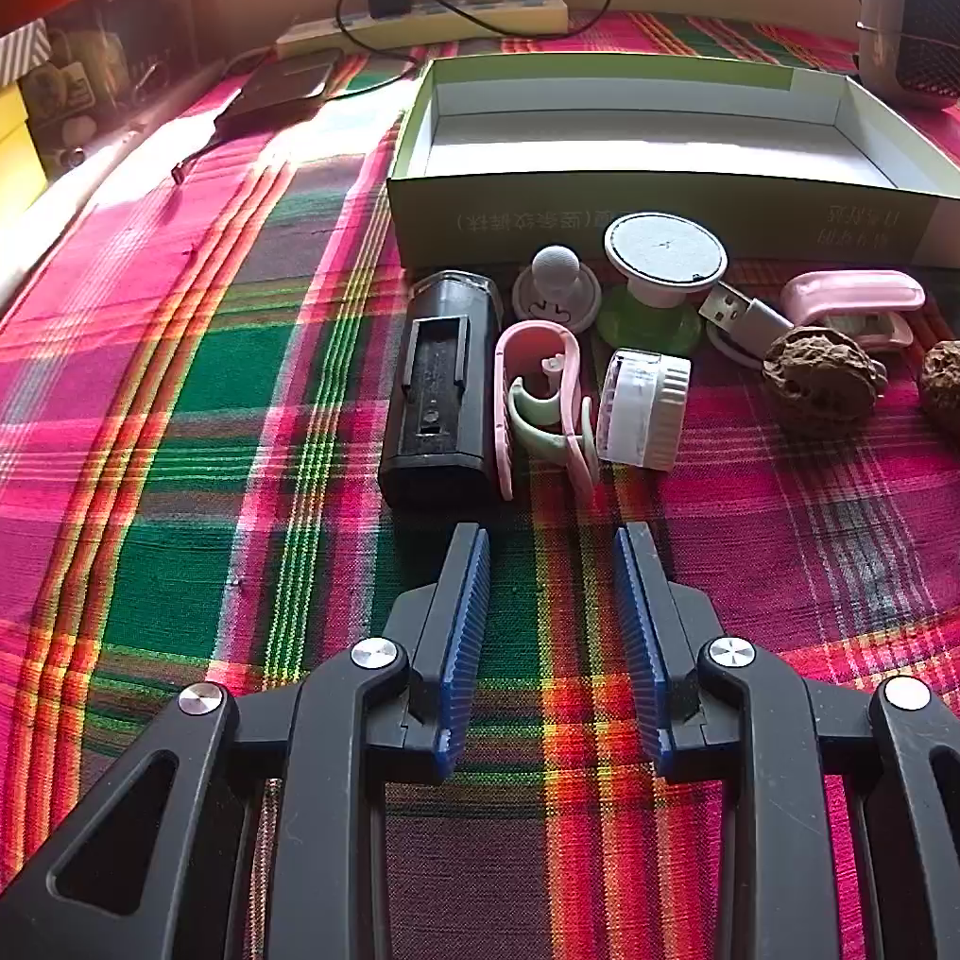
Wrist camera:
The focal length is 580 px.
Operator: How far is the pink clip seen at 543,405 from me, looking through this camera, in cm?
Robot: It's roughly 14.1 centimetres from the lens.
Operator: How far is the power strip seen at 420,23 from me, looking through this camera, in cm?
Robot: It's roughly 41.3 centimetres from the lens.
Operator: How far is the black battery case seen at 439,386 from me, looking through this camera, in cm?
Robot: It's roughly 13.7 centimetres from the lens.
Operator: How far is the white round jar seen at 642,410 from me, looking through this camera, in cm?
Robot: It's roughly 12.8 centimetres from the lens.
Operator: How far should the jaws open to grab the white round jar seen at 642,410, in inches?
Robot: That'd be about 0.7 inches.
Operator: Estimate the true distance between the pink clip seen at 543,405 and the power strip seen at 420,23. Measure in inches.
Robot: 17.0 inches
